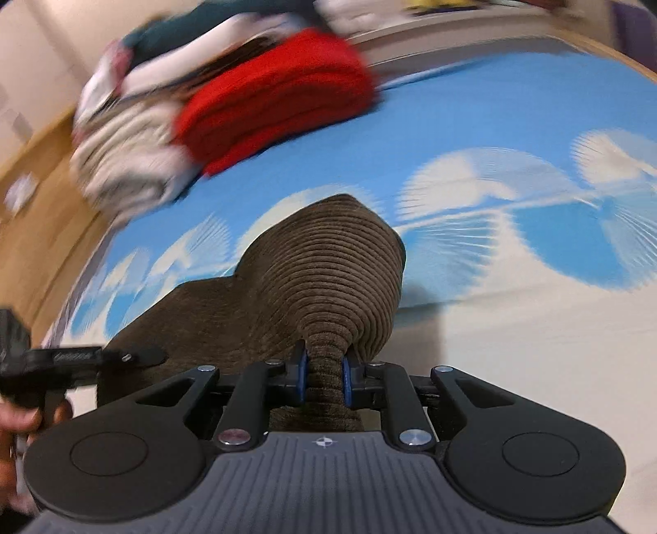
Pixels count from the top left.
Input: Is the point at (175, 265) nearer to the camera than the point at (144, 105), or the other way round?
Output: the point at (175, 265)
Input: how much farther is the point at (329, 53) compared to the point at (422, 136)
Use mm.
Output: 100 millimeters
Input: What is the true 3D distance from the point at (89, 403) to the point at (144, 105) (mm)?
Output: 941 millimeters
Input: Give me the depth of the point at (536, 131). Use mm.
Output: 448 millimeters
